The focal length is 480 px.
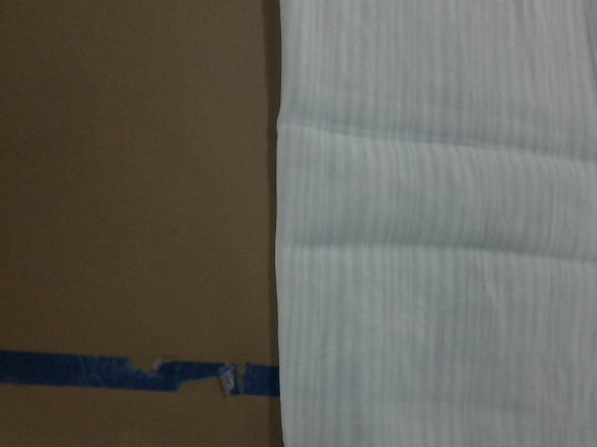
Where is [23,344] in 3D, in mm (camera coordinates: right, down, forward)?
(-87, 38, 151)

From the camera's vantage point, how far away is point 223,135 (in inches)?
6.76

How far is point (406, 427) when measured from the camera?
6.65 inches

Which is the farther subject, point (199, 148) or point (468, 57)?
point (468, 57)

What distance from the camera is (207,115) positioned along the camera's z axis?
0.563ft

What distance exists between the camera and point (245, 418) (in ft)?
0.528

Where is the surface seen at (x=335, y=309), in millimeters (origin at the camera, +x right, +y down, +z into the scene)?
(13, 31, 170)

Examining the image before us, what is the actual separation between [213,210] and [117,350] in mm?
56

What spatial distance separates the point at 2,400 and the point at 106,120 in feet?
0.314

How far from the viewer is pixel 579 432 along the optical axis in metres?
0.182

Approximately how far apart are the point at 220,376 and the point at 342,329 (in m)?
0.045

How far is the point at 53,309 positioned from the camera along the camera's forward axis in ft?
0.505

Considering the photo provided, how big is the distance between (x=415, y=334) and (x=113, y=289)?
10.7 cm

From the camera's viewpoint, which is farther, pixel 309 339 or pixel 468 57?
pixel 468 57

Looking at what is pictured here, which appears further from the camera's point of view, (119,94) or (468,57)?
(468,57)

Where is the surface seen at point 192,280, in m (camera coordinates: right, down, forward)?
(-0.036, 0.019, 0.164)

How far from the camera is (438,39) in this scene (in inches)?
7.55

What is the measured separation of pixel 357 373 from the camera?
168 millimetres

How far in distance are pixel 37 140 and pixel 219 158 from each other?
0.195 ft

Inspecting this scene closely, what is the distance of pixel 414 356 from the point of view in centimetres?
17.3

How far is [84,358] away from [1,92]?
92mm
